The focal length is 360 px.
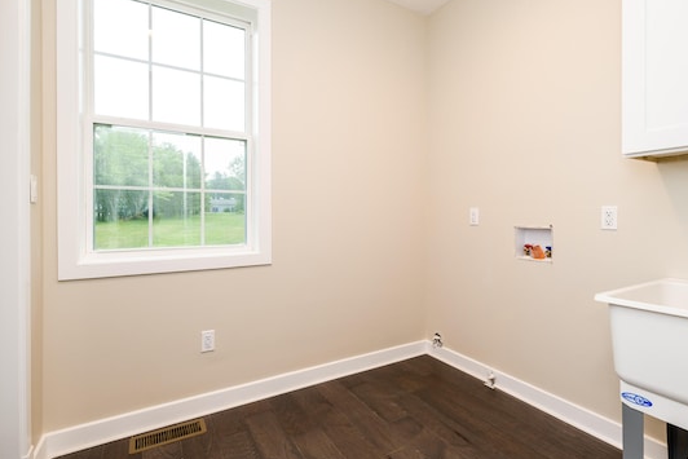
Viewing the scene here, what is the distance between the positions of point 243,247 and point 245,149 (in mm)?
624

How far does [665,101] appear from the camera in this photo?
133 cm

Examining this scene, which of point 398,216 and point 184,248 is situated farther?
point 398,216

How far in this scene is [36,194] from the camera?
1558mm

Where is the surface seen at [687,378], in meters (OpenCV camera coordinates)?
(1.05, 0.46, 1.09)

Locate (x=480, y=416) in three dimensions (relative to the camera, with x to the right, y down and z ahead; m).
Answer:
(0.77, 1.05, 2.01)

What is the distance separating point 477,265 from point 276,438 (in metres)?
1.64

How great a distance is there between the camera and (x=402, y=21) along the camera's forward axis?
2717 millimetres

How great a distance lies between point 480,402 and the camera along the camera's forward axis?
2.15m

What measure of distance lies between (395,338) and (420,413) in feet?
2.46

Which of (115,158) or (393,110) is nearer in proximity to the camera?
(115,158)

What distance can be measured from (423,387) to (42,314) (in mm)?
2132

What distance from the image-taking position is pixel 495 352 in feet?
7.74

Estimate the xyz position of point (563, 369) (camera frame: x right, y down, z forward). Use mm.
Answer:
(1227, 779, 1989)

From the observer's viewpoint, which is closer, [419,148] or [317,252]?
[317,252]

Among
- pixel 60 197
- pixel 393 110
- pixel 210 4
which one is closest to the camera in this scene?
pixel 60 197

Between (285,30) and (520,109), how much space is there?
1.55m

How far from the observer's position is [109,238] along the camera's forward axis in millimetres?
1926

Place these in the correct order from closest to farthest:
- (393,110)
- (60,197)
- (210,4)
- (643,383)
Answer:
(643,383)
(60,197)
(210,4)
(393,110)

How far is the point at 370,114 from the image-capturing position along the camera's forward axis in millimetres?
2584

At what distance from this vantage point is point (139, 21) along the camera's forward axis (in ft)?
6.50

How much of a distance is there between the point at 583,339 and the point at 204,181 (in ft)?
7.55

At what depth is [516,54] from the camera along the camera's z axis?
2163 millimetres
